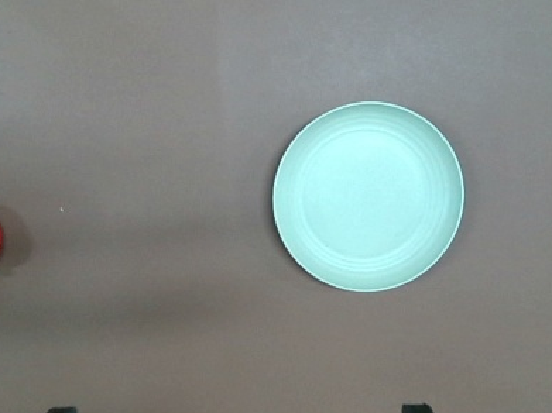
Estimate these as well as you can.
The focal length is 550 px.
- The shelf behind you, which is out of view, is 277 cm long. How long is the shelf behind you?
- 277 cm
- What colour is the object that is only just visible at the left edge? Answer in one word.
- Red
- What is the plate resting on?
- The plate is on a plain brownish-grey surface.
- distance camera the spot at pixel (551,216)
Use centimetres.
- About 67.2 cm.
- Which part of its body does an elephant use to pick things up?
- Its trunk
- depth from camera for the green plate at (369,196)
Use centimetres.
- About 66.4 cm.
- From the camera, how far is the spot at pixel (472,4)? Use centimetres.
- About 64.0 cm.
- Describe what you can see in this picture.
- An empty pale green plate sits on a plain brownish-grey surface, with a bit of something red just visible at the left edge.
